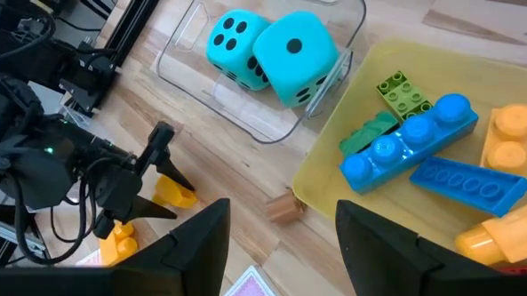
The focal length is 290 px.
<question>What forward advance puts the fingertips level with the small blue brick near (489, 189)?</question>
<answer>About 4.0 inches.</answer>
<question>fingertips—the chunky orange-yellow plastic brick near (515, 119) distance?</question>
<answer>Close to 9.0 inches.</answer>
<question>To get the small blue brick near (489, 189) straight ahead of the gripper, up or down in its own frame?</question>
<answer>The gripper should go down.</answer>
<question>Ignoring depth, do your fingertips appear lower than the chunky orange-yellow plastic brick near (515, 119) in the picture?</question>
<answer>Yes.</answer>
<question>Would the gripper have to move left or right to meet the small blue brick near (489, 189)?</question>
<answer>My answer: right.</answer>
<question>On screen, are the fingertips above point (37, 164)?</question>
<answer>No.</answer>
